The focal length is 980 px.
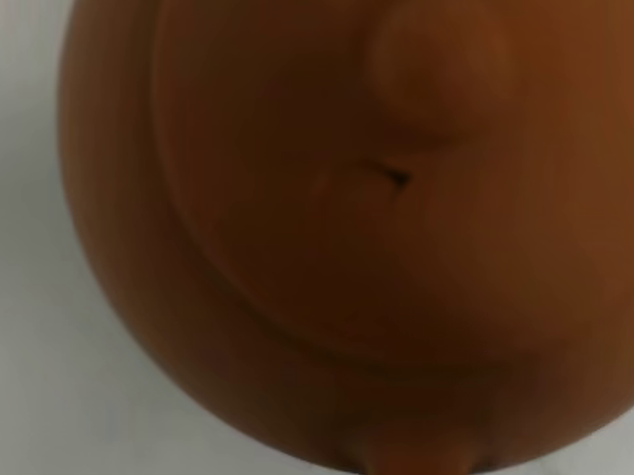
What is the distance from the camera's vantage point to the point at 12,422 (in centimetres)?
20.6

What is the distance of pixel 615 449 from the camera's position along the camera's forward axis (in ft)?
0.643

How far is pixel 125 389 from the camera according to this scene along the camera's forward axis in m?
0.207

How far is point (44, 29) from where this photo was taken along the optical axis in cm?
22.1

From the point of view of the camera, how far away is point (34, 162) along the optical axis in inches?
8.50

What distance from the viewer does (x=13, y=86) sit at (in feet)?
0.721

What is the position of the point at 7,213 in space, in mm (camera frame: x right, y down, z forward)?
(-65, -5, 214)

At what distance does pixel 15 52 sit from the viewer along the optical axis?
0.221 m

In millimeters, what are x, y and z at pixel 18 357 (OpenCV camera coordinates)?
(-61, 25, 208)

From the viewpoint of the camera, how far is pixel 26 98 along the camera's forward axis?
0.717ft

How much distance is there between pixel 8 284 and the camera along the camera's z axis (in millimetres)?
211

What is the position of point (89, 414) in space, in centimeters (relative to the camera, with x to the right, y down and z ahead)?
(-4.7, 3.6, 20.6)
